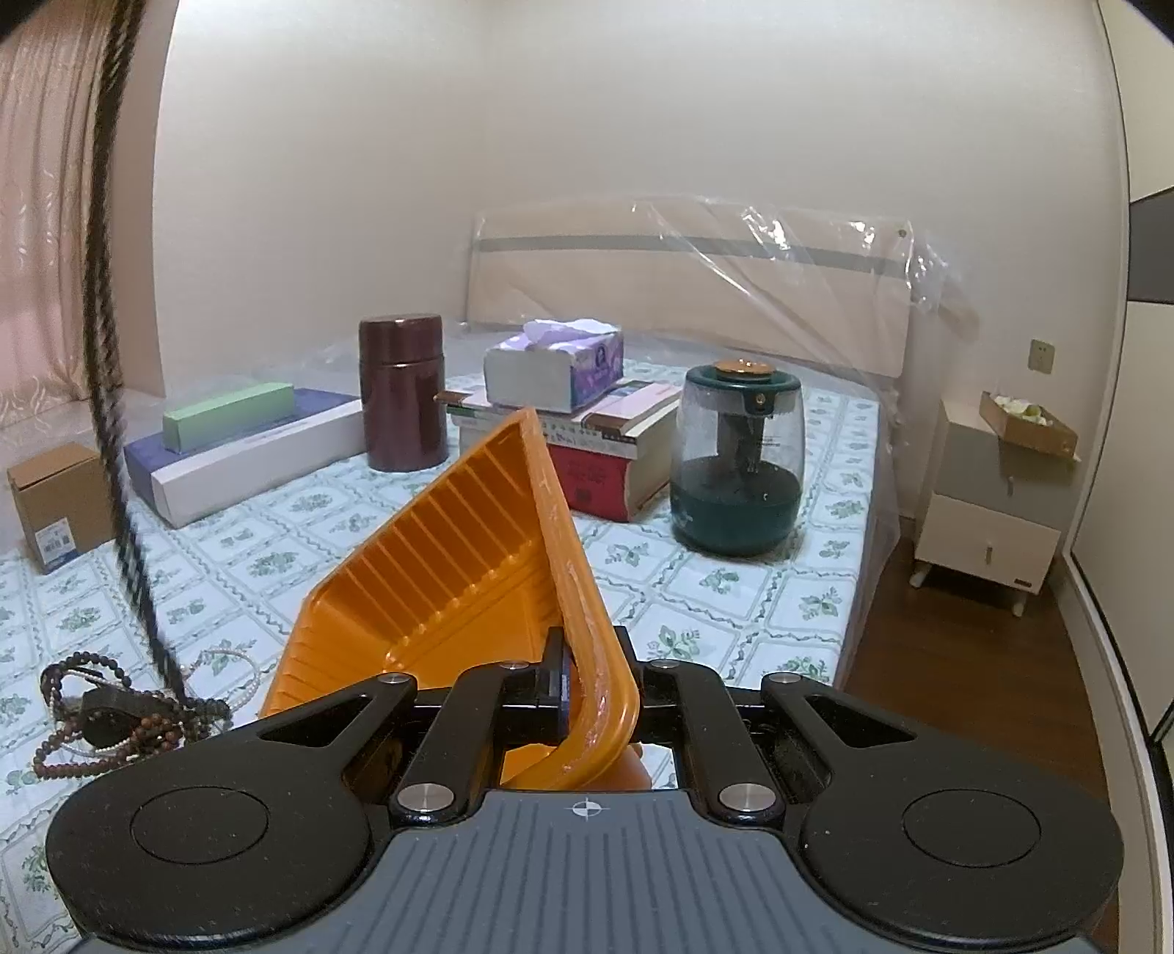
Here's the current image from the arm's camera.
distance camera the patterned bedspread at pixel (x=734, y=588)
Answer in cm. approximately 42.8 cm
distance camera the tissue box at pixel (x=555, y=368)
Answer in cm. approximately 49.3 cm
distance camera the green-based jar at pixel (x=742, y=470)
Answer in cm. approximately 44.3 cm
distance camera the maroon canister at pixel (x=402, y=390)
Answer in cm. approximately 62.0 cm
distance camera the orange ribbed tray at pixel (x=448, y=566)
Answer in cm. approximately 33.0 cm
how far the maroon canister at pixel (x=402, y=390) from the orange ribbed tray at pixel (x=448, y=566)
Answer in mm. approximately 365 mm
